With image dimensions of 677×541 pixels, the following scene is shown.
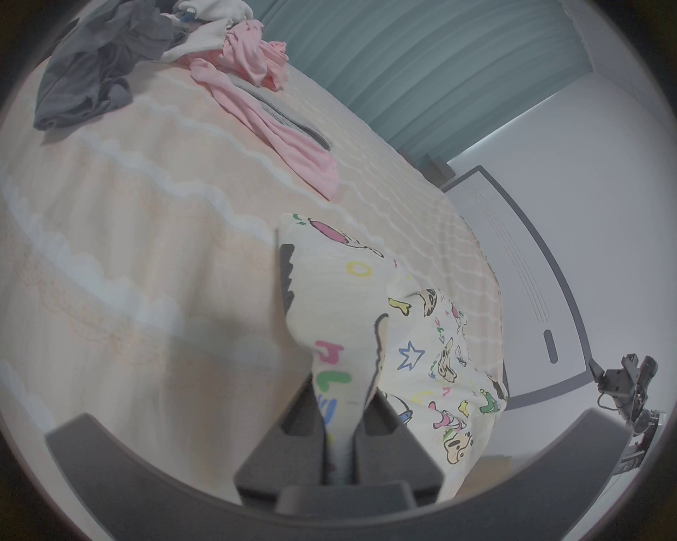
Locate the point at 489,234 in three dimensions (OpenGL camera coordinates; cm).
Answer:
(89.6, 21.0, -86.9)

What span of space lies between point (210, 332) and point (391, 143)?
5.527 ft

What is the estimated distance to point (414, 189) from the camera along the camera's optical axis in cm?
68.7

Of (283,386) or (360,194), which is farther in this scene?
(360,194)

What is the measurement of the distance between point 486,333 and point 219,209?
2.080 ft

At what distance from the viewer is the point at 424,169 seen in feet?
4.585

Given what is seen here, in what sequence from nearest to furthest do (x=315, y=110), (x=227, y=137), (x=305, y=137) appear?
(x=227, y=137), (x=305, y=137), (x=315, y=110)

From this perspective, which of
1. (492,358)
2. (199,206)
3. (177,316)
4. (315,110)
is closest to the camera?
(177,316)

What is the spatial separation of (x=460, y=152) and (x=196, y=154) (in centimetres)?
192.4

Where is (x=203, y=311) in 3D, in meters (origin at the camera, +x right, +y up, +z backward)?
(-0.065, -0.020, -0.075)

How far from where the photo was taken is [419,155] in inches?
53.68

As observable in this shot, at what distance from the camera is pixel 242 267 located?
0.099 metres

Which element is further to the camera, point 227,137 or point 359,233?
point 359,233

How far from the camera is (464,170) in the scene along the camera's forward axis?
3.770ft

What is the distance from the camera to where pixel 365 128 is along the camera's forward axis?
28.61 inches

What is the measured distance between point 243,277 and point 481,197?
1.435 meters

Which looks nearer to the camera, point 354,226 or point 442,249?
point 354,226

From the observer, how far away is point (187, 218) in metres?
0.086

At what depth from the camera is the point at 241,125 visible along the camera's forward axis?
6.06 inches

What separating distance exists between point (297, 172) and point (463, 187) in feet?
4.705

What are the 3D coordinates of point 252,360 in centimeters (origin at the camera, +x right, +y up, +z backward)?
(-4.2, -4.5, -8.0)

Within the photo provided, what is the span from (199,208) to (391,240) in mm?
244

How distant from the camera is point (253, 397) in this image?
0.072m
